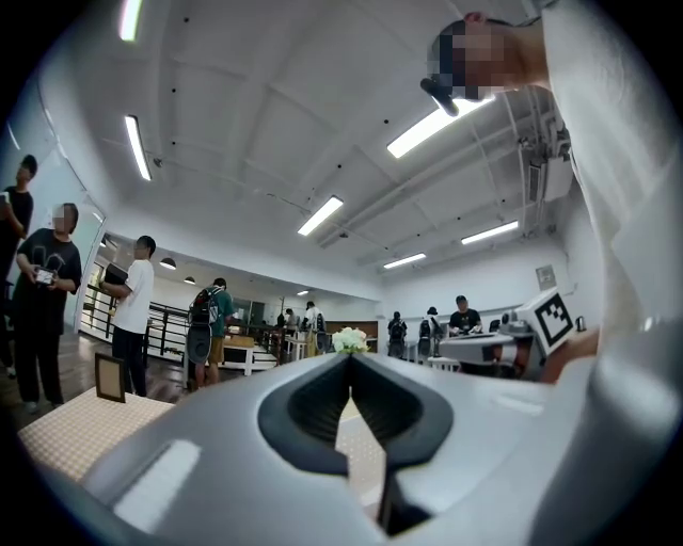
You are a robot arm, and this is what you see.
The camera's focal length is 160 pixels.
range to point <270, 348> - 424 centimetres
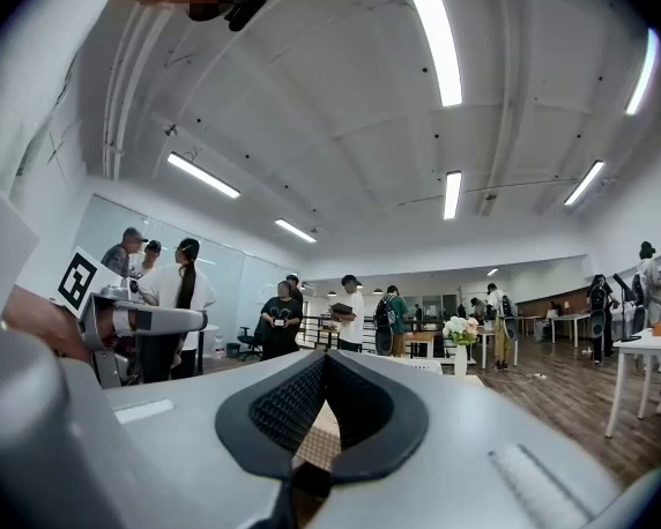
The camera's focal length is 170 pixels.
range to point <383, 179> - 309 centimetres
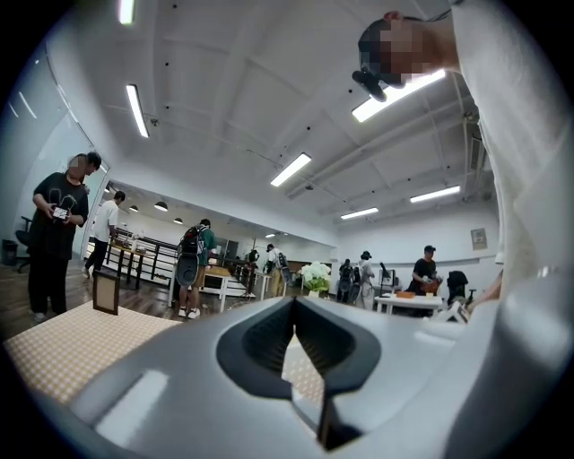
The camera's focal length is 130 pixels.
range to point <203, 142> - 276 centimetres
